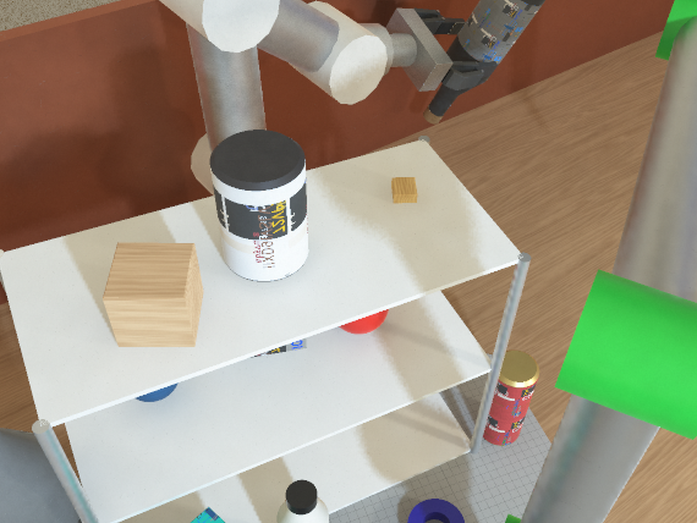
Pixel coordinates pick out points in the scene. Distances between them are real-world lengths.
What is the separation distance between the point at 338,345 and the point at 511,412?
8.85 inches

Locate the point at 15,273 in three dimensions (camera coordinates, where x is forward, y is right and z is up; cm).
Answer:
(67.5, -28.0, -1.0)

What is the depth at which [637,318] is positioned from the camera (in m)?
0.40

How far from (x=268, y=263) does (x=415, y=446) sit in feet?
1.30

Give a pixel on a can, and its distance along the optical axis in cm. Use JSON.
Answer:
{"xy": [511, 397], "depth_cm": 86.7}

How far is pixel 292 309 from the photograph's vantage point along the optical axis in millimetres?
651

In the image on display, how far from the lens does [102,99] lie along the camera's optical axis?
1.00m

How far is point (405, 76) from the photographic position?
1.29 meters

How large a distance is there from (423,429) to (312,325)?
0.38m

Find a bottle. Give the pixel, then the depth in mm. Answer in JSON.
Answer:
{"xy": [499, 17], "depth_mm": 1089}

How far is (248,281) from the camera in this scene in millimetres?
672

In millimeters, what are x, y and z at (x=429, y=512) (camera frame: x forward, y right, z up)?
(864, 92, -285)

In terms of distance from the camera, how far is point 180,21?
996 mm

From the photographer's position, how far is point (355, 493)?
2.939ft

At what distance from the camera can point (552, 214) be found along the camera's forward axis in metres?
1.25

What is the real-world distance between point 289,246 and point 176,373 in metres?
0.14
